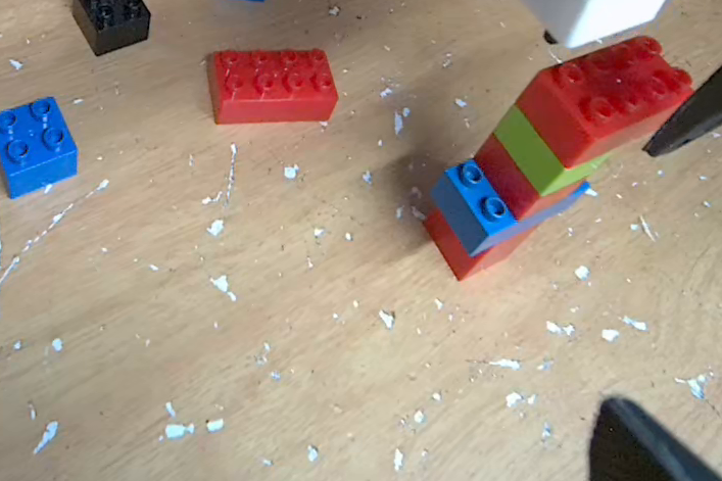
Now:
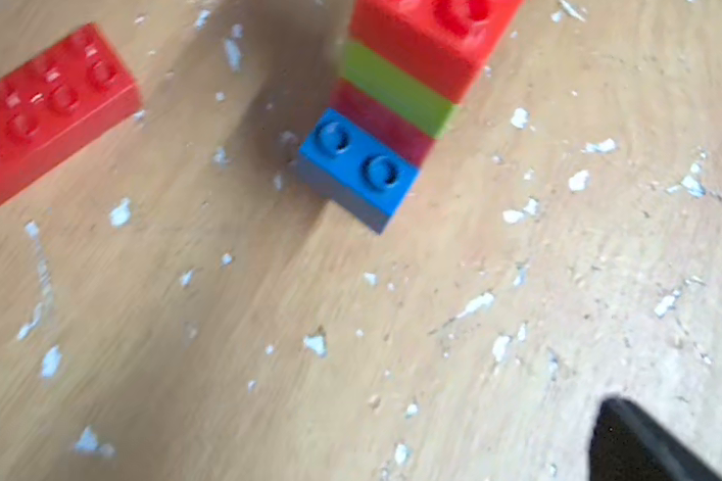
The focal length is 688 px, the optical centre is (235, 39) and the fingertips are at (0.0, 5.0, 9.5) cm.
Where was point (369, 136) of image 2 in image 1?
[491, 186]
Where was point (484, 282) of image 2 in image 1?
[517, 354]
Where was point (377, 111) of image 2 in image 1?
[503, 168]
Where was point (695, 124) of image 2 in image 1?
[713, 351]
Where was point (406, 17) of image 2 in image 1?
[558, 97]
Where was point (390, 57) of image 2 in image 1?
[533, 122]
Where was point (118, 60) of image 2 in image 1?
[332, 80]
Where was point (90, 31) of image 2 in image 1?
[321, 55]
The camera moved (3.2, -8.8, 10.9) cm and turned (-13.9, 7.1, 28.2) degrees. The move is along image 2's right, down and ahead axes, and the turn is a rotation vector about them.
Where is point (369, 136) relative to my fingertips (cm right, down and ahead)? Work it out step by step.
In image 1: (491, 186)
Lens distortion: small
Corrected for the turn = (491, 186) rotated by (13.9, -7.1, -28.2) degrees = (398, -91)
Disparity in y = -91 - 136 = -227 px
Pixels from centre = -91 - 39 = -130 px
Depth = (focal length * move down - pixels from centre * move ahead) / disparity = (688 * (-8.8) - (-130) * 10.9) / (-227) = (-6054.4 - (-1417)) / (-227) = -4637.4 / (-227) = 20.4 cm
Right of the camera: about 4.0 cm
Down from the camera: about 2.7 cm
From the fingertips = (right, down, depth) - fingertips = (4.0, 2.7, 20.4) - (0.0, 5.0, 9.5) = (4.0, -2.3, 10.9) cm
Between the fingers? no
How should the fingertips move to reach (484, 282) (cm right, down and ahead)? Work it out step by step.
In image 1: (517, 354)
Lens distortion: small
Corrected for the turn = (517, 354) rotated by (13.9, -7.1, -28.2) degrees = (477, 35)
Disparity in y = 35 - 282 = -247 px
Pixels from centre = 35 - 39 = -4 px
Depth = (focal length * move down - pixels from centre * move ahead) / disparity = (688 * (-8.8) - (-4) * 10.9) / (-247) = (-6054.4 - (-43.6)) / (-247) = -6010.8 / (-247) = 24.3 cm
Right of the camera: about 8.8 cm
Down from the camera: about 8.0 cm
From the fingertips = (right, down, depth) - fingertips = (8.8, 8.0, 24.3) - (0.0, 5.0, 9.5) = (8.8, 3.0, 14.8) cm
Between the fingers? no
